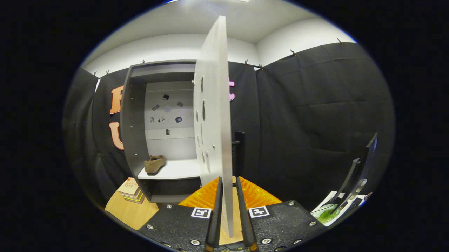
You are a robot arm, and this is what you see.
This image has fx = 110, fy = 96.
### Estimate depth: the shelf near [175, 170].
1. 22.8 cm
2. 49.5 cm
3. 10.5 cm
2

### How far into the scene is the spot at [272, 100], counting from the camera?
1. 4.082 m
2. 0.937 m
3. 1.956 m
2

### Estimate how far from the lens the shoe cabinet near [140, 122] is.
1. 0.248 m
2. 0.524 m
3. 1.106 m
2

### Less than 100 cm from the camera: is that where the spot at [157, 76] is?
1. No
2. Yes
2

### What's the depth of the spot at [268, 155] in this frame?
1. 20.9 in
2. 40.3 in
2

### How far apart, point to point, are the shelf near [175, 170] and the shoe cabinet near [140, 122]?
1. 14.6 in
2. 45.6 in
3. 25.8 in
1

